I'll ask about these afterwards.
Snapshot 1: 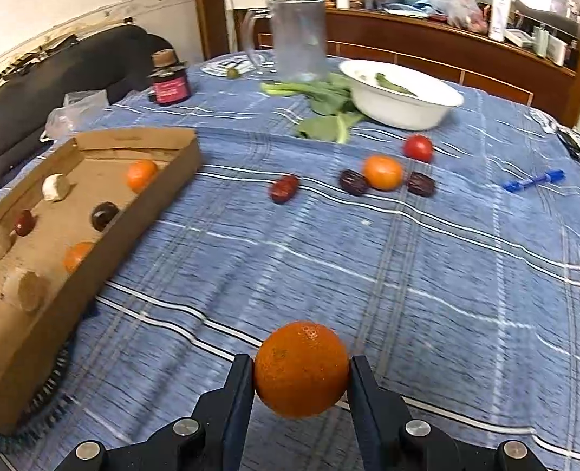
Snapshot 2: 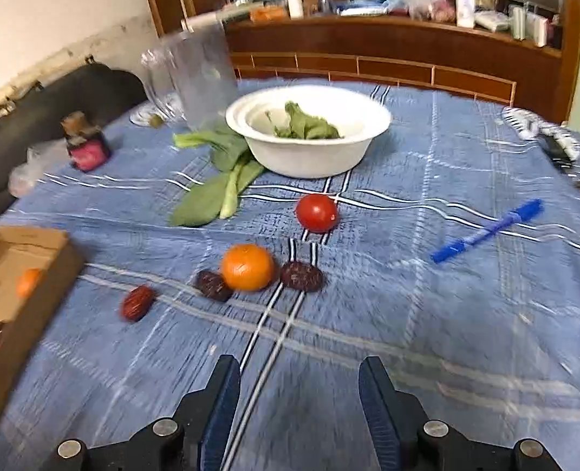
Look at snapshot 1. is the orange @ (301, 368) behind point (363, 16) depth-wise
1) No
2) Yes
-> 1)
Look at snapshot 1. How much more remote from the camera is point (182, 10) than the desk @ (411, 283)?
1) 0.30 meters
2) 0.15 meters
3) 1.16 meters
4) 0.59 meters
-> 3)
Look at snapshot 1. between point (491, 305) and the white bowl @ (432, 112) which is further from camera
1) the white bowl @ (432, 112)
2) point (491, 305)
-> 1)
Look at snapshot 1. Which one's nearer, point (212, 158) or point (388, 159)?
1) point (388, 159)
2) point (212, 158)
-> 1)
